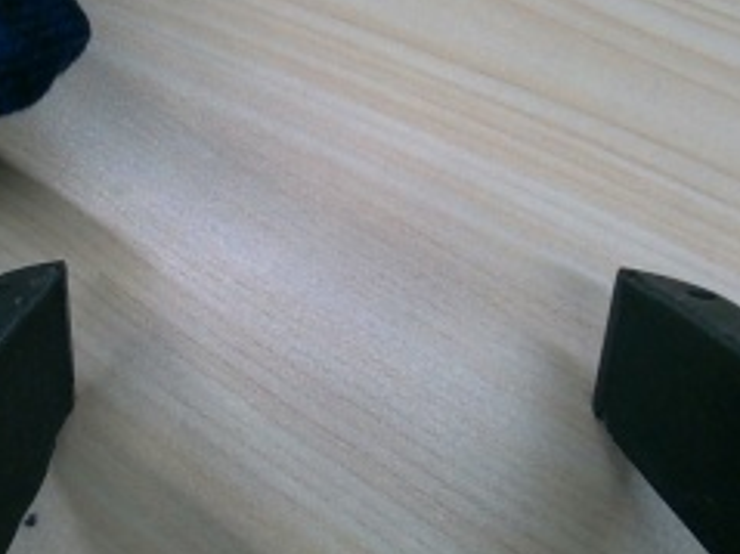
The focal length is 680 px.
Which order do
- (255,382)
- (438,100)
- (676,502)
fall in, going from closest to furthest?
(676,502), (255,382), (438,100)

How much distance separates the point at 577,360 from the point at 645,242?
0.090ft

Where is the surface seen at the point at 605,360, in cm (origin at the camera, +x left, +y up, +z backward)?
(-3.2, -1.2, -10.0)

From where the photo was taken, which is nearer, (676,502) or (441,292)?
(676,502)

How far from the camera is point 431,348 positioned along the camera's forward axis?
111 mm

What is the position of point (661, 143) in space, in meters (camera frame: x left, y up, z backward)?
(-0.055, 0.026, -0.137)

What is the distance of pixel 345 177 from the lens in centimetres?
12.4

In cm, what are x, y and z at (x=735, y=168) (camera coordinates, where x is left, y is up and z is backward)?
(-6.7, 2.0, -13.6)

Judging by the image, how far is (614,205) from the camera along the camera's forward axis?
0.129 metres

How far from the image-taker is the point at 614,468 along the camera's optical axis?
107mm

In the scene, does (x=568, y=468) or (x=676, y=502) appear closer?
(x=676, y=502)

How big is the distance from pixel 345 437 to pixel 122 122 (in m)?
0.072

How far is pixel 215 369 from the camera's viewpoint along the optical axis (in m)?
0.105

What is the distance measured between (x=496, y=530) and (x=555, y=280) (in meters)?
0.043

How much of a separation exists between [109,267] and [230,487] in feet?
0.137

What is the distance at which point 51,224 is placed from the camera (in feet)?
0.365

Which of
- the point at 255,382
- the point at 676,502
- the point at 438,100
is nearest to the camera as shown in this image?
the point at 676,502

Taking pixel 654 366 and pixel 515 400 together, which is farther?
pixel 515 400

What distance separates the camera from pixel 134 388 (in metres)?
0.101

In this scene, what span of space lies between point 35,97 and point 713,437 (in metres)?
0.107

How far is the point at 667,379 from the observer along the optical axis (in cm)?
8.3

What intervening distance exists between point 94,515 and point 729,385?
8.1 centimetres

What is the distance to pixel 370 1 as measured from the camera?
14.5 centimetres
